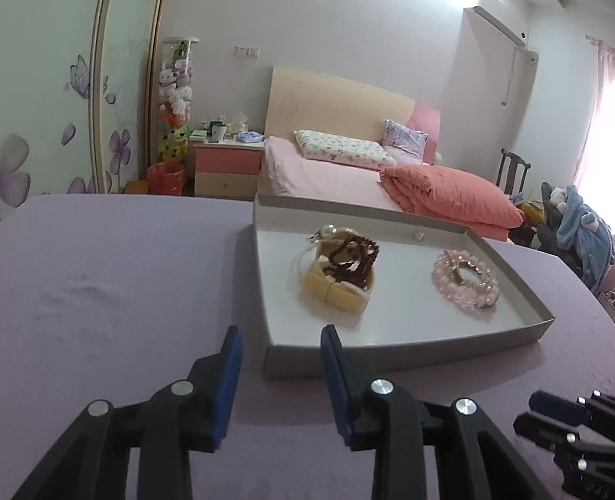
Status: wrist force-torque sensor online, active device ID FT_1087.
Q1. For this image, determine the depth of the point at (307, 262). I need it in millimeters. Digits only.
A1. 284

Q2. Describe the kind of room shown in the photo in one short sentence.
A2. The photo shows a bedroom with a bed and a bedside cabinet.

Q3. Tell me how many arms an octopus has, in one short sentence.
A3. An octopus has eight arms.

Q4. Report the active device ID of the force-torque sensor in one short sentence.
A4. The active device ID is FT_1087.

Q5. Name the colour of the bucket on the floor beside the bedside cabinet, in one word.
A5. Red

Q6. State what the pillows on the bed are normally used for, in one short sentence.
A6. Pillows are normally used to support the head while resting or sleeping.

